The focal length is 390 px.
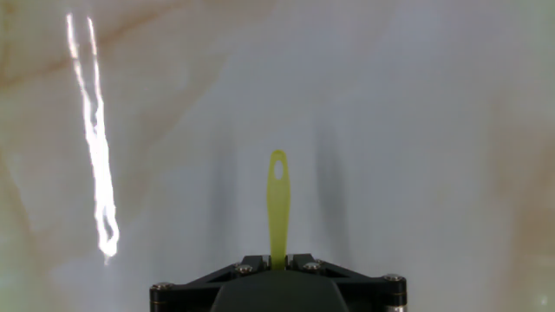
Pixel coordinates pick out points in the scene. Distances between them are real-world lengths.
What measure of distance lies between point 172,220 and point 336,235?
134mm

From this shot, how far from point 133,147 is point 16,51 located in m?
0.122

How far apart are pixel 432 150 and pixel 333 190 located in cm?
8.7

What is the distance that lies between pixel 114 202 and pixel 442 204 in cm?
26.8

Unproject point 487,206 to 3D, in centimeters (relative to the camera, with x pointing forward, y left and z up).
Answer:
(32.1, -16.9, -3.7)

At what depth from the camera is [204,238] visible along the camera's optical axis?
320 millimetres

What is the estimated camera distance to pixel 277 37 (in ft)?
1.042

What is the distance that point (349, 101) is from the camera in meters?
0.319

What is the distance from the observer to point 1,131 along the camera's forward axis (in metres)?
0.317

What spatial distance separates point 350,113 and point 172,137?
147 mm

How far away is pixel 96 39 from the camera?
12.46 inches

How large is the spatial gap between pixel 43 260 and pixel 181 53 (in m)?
0.203

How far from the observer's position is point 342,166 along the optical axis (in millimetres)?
320

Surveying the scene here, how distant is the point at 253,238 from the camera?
32.1 centimetres

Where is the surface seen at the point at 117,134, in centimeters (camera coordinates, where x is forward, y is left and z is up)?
(31.8, 13.2, 2.2)

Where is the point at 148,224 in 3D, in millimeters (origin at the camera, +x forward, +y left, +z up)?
(320, 108, -52)

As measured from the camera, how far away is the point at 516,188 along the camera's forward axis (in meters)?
0.321

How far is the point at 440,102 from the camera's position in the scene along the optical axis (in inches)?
12.56
